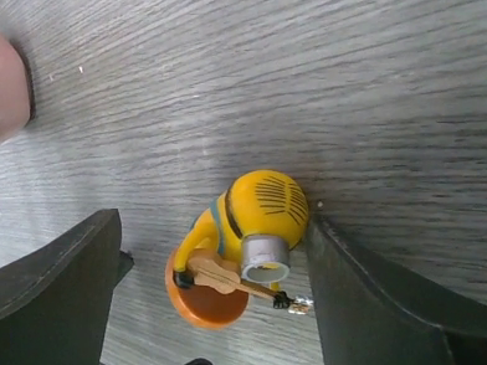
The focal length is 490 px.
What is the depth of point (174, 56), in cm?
18.2
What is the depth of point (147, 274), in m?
0.233
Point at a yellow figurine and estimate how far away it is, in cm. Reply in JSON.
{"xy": [256, 221], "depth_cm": 13.1}
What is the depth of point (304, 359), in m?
0.168
